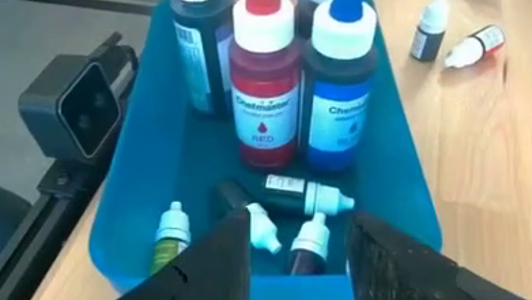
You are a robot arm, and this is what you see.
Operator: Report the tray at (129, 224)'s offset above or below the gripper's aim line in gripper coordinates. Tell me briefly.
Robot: Move the gripper 3.6 cm down.
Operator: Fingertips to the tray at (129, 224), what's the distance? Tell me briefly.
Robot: I'd put it at 10.1 cm.
